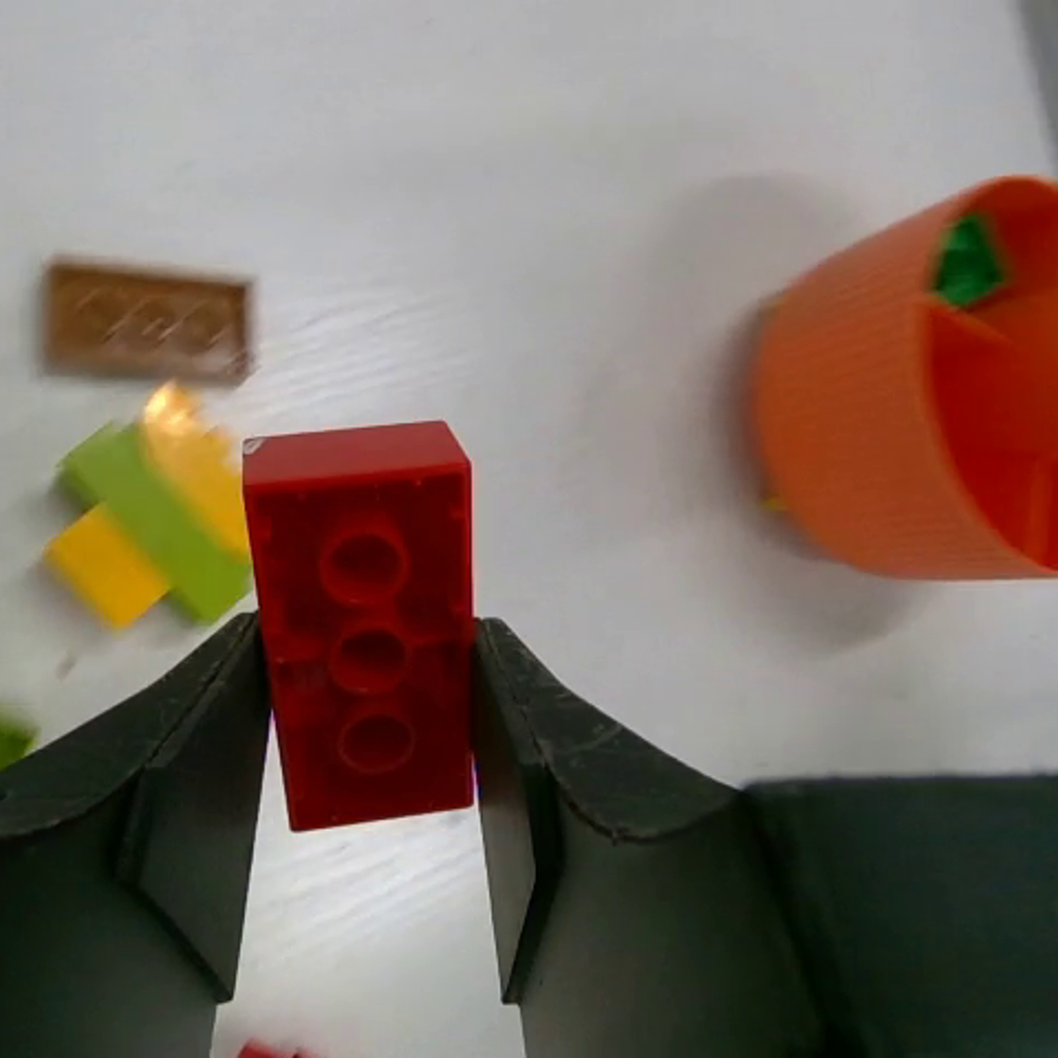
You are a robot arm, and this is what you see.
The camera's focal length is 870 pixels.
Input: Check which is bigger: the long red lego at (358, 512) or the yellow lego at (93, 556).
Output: The long red lego.
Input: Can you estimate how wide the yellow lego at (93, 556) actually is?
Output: ~0.020 m.
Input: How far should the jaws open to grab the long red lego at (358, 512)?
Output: ~0.030 m.
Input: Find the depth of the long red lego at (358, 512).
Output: ~0.117 m.
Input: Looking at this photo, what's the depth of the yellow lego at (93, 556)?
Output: ~0.241 m.
